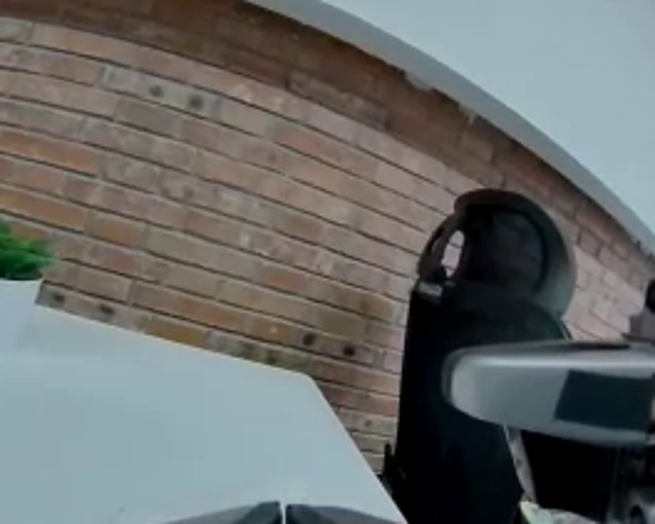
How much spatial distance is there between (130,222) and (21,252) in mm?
367

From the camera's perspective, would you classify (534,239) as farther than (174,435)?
Yes

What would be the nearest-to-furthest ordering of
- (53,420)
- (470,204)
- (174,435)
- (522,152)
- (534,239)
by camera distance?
(53,420)
(174,435)
(534,239)
(470,204)
(522,152)

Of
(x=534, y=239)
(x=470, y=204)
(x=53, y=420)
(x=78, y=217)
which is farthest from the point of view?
(x=78, y=217)

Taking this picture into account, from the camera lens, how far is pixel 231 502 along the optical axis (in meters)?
0.276

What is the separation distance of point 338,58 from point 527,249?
59.6cm

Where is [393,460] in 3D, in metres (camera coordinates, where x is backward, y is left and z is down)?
(-0.620, -0.127, 0.356)

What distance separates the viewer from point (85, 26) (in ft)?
2.114

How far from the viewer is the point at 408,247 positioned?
0.928 metres

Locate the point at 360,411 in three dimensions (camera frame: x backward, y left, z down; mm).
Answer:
(-942, -94, 391)

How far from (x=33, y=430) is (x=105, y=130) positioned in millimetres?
631

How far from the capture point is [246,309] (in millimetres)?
816

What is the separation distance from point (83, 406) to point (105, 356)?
5.93 inches

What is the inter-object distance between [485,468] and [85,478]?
47.3 centimetres

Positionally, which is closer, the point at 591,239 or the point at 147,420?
the point at 147,420

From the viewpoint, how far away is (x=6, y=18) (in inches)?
22.91

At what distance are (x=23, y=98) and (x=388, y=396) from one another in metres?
1.119

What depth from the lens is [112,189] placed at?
2.295ft

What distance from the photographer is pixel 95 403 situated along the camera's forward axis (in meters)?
0.347

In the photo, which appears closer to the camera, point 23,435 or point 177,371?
point 23,435

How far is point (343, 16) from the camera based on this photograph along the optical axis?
0.688m

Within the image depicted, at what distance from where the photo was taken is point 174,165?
2.415ft

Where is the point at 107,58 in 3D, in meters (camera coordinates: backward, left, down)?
(-0.668, 0.439, -0.439)
